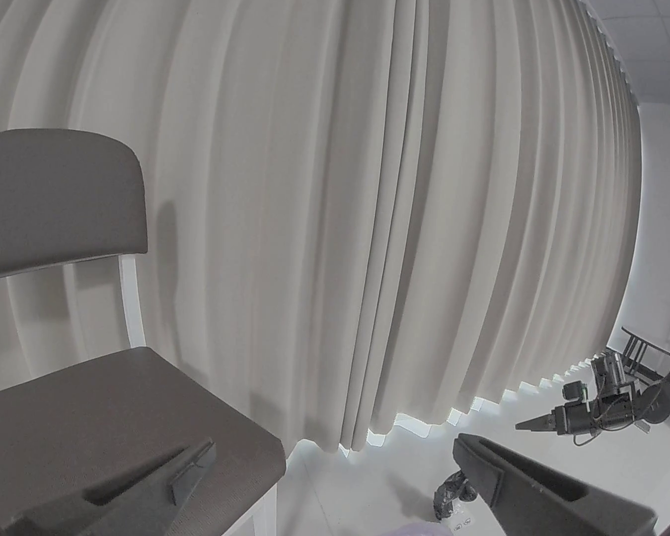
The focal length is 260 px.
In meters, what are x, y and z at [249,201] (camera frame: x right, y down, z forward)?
(-0.174, -0.140, 0.516)

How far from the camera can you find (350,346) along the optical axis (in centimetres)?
60.2

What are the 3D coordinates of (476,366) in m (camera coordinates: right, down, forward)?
(0.549, 0.361, 0.864)

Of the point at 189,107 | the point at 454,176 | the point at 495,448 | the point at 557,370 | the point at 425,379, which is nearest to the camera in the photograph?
the point at 495,448

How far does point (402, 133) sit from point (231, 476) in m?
0.66

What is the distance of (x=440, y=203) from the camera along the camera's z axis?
2.155 feet

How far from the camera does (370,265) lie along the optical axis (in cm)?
58.5

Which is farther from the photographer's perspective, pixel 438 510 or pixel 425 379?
pixel 425 379

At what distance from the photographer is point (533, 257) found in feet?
2.93

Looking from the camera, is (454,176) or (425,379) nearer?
(454,176)

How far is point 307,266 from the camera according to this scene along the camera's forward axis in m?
0.56

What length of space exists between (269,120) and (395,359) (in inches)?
27.15

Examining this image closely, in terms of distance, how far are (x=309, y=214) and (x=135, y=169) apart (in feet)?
1.09

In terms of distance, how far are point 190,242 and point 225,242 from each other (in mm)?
69

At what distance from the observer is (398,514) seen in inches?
18.58

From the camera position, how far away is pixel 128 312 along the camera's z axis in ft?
1.25

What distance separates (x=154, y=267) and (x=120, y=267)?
130mm

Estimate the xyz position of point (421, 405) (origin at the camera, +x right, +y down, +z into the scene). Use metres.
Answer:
(0.331, 0.500, 0.837)

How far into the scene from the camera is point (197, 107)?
41.5 centimetres

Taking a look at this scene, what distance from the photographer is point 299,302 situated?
1.773ft

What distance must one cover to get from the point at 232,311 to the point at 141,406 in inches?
12.28

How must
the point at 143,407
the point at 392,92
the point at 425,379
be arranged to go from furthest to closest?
1. the point at 425,379
2. the point at 392,92
3. the point at 143,407
